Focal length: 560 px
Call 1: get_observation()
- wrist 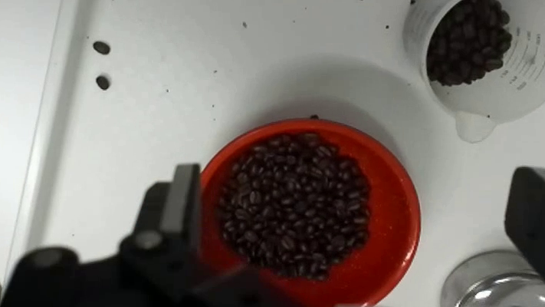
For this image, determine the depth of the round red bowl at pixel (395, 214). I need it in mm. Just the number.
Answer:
429
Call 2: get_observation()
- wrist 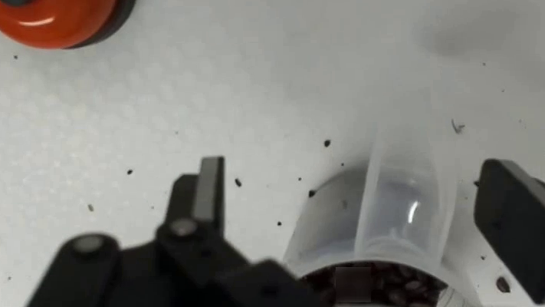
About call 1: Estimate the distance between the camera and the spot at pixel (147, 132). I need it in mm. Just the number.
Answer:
433
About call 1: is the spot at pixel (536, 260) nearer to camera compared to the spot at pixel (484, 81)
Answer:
yes
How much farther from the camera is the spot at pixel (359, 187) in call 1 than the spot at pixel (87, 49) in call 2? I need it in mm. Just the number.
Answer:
177
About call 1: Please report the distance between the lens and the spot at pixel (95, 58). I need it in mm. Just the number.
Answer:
411
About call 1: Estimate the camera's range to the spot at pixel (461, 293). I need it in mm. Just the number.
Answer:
466
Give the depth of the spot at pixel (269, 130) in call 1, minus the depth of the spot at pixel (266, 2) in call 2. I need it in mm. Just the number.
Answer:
133
